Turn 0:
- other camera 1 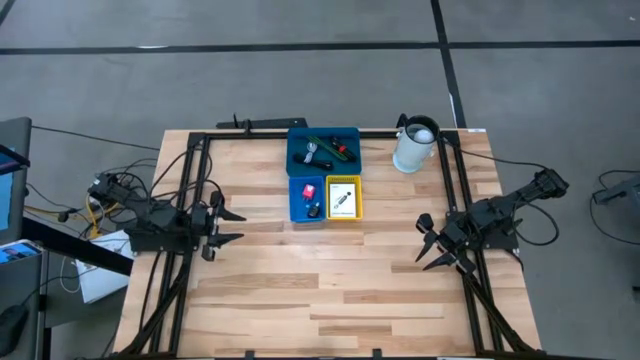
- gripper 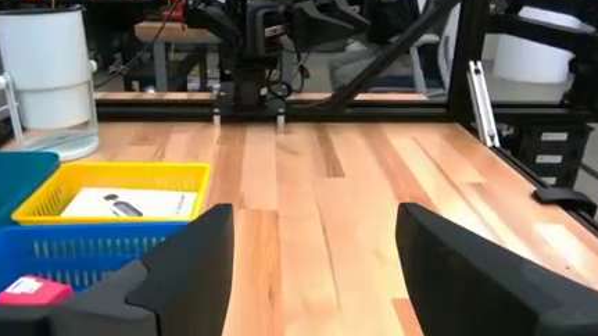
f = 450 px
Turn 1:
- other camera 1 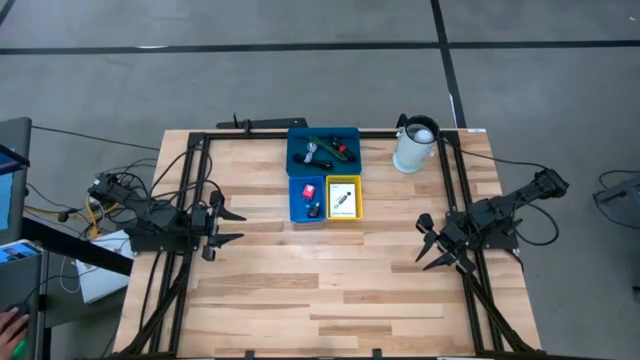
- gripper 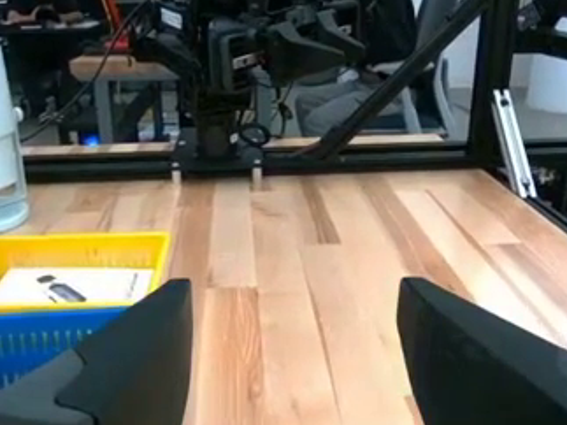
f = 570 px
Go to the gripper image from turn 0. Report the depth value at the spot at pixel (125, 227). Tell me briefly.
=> Estimated at 13.8 inches.
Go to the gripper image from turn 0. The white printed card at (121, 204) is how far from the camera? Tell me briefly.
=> About 16.6 inches.
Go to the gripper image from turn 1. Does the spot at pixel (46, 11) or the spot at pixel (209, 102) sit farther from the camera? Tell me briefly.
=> It's the spot at pixel (46, 11).
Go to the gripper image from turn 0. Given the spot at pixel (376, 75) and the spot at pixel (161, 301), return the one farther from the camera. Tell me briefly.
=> The spot at pixel (376, 75) is the more distant one.
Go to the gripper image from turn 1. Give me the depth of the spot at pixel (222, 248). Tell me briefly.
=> Its depth is about 22.3 inches.
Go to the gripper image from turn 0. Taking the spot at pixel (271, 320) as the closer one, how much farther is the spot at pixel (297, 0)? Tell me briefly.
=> 9.1 inches farther.
